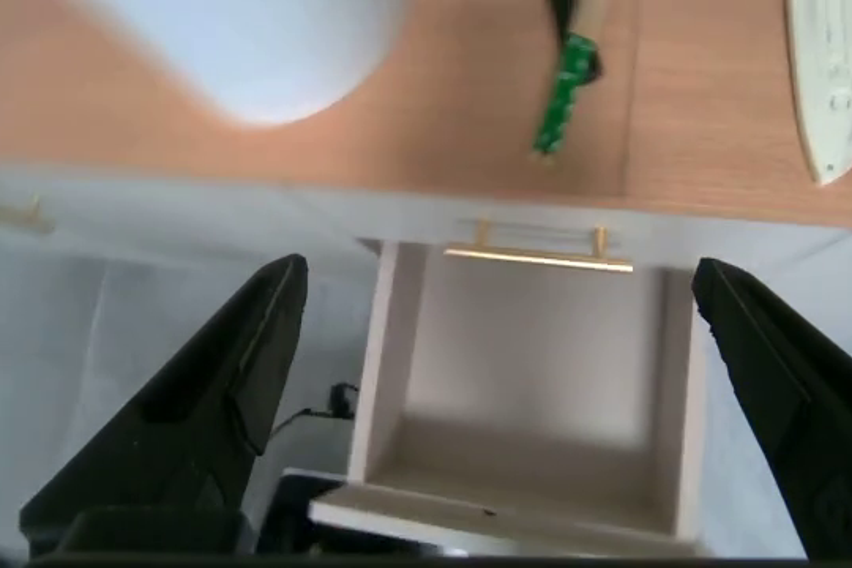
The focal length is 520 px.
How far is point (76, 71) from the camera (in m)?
0.35
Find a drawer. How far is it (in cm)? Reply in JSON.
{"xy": [529, 412], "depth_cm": 67.0}
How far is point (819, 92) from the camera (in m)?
0.28
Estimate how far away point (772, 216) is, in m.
0.29
